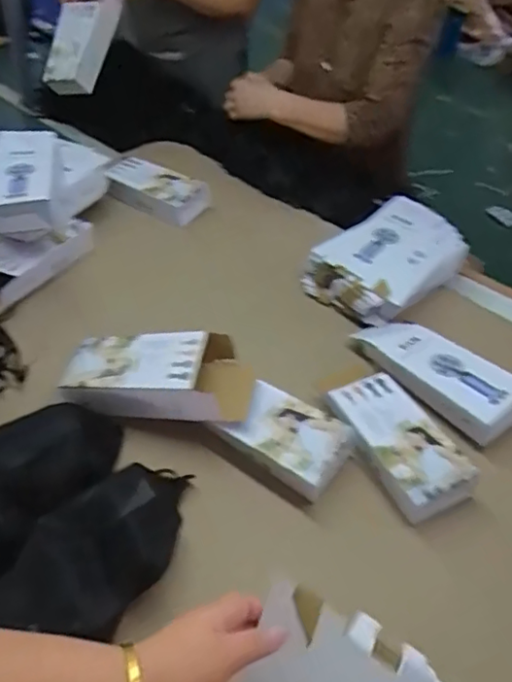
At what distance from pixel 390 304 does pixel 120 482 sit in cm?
48.0

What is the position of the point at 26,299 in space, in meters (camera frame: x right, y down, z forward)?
(-0.358, -0.064, 0.911)

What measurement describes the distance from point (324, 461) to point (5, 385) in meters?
0.438

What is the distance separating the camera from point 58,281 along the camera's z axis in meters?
0.949

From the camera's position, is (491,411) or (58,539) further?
(491,411)

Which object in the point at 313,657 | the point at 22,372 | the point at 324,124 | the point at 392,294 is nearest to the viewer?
the point at 313,657

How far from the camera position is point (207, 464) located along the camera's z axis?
751 millimetres

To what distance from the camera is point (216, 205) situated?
3.613 ft

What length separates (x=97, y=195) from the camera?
1013mm

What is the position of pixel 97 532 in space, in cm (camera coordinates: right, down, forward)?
(-16.7, 20.2, 62.1)

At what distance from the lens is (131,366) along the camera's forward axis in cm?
76.2

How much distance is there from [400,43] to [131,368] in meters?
0.801

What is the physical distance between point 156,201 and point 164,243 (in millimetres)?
77

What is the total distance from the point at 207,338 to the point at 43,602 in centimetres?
35.5

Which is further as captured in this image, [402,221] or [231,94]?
[231,94]

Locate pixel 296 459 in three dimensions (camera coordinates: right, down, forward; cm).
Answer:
(4.9, 14.2, 71.7)

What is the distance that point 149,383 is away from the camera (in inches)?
28.91

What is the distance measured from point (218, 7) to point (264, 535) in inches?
44.37

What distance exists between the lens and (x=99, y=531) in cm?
62.9

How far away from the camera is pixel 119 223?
1019 mm

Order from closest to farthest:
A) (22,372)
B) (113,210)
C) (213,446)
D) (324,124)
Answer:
(213,446) → (22,372) → (113,210) → (324,124)

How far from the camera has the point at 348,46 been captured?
4.012 ft
